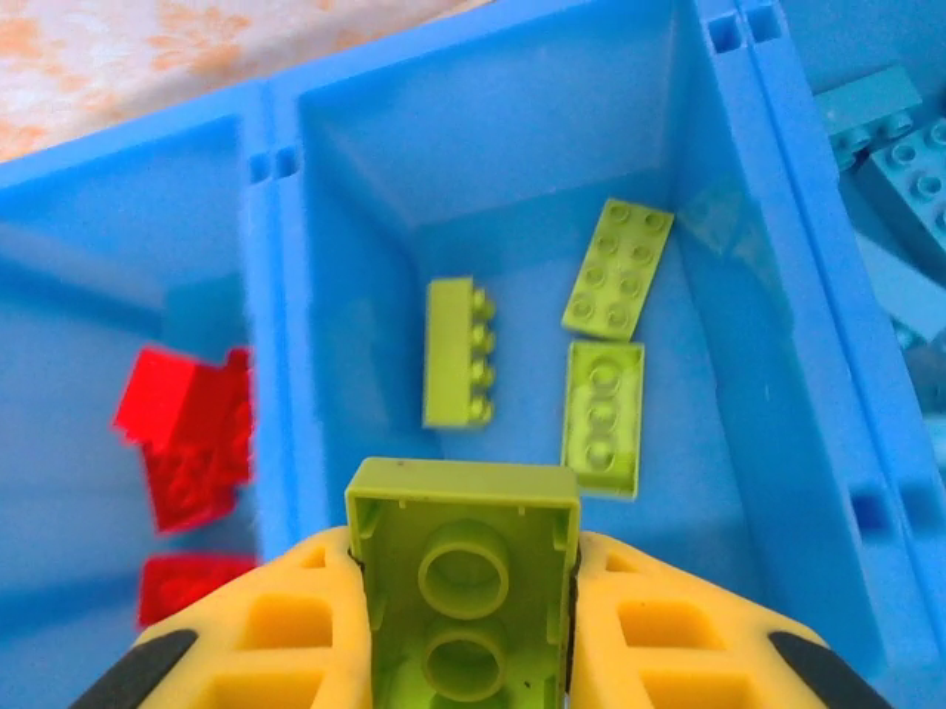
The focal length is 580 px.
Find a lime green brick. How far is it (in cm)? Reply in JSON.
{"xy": [606, 370], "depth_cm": 25.1}
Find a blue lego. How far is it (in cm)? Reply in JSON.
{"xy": [865, 111], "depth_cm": 22.7}
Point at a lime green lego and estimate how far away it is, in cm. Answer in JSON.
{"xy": [464, 547], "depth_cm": 7.9}
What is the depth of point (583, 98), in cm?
21.9
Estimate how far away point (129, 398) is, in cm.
25.2
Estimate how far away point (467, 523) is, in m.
0.082
